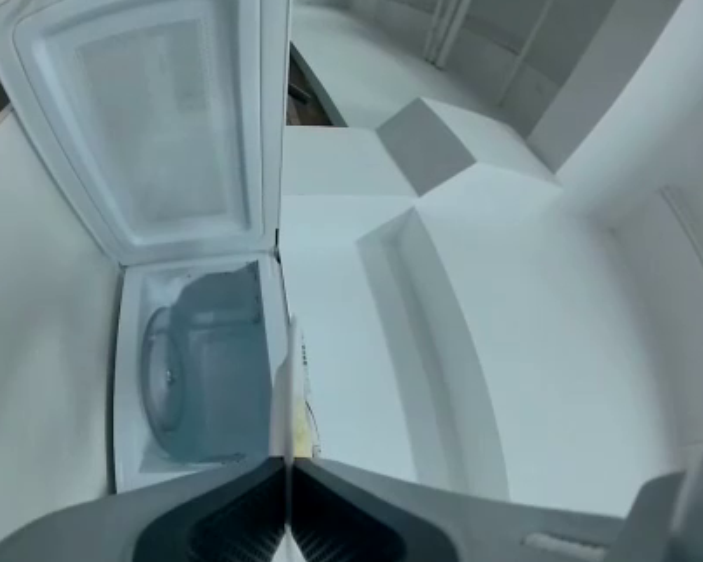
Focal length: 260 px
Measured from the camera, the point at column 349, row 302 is 80.2 cm away.
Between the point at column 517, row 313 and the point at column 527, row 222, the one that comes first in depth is the point at column 517, row 313.
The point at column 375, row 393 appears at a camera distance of 67.5 cm.
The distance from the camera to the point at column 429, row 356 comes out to 78.4 cm.
